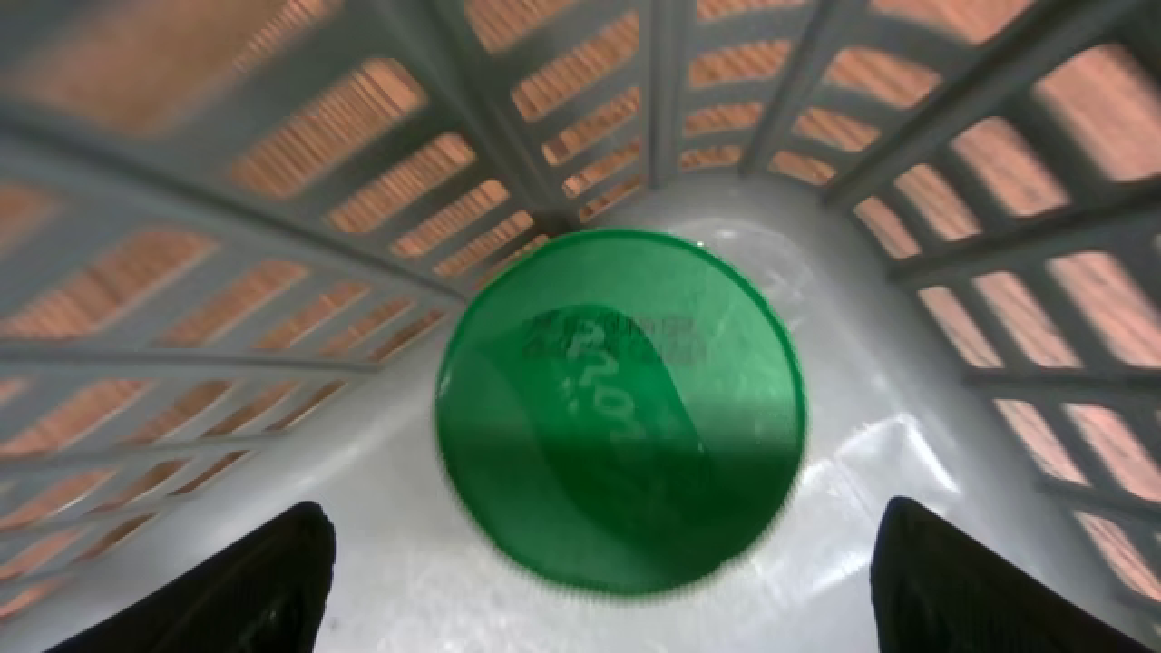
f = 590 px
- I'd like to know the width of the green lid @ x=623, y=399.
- 6.4 centimeters
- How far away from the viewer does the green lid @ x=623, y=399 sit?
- 10.2 centimeters
